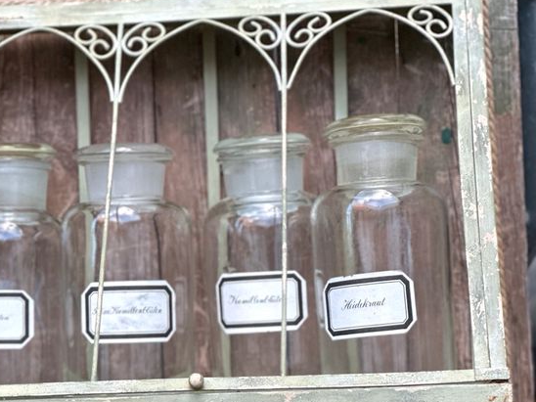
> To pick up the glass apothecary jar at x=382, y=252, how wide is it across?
8.8 cm
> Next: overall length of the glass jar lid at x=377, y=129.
6.6 cm
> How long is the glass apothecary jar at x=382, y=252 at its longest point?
16.7 cm
